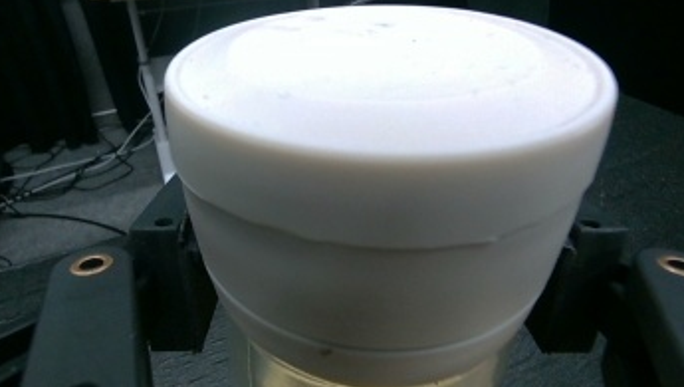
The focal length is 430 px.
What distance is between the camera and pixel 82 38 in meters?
1.970

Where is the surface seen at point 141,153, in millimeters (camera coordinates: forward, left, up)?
(2041, 977, 193)

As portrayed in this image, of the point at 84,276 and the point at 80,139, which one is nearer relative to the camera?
the point at 84,276

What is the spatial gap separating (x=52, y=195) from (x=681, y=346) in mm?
2142

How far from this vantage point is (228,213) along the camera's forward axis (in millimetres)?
56

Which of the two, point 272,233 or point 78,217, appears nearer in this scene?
point 272,233

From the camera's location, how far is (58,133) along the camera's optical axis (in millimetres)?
2029

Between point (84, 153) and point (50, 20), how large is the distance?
2.014ft

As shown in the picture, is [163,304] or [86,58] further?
[86,58]

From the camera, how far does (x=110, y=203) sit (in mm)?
1734

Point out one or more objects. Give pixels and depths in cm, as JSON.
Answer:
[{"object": "jar", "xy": [389, 191], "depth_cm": 4.9}]

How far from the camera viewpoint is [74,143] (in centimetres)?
205.0

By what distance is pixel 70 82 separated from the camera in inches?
76.38

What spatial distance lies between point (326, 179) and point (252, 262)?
0.019 m

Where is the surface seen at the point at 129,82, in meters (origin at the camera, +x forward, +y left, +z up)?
(2.028, 1.037, 0.542)

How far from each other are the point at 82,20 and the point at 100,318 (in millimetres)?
2377

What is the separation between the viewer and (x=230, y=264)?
6.3cm

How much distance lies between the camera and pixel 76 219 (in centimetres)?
164.8
